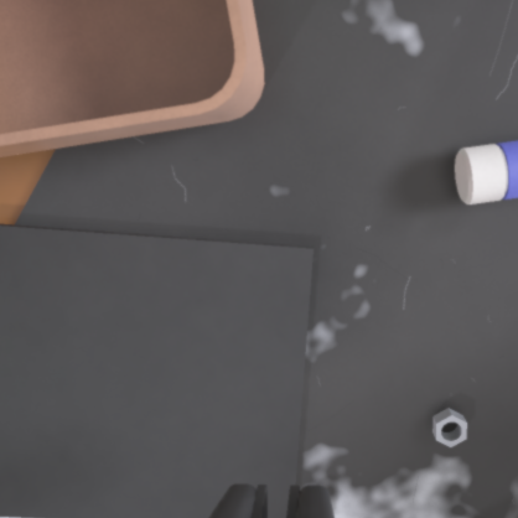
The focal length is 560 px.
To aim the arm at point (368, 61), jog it 1 inch right and 4 inches up.
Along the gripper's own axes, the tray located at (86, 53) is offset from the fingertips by 2 inches left, 4 inches up and 2 inches forward.
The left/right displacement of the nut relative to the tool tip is 2 inches right.
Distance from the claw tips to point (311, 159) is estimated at 4 inches.
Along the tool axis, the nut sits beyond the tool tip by 2 inches.
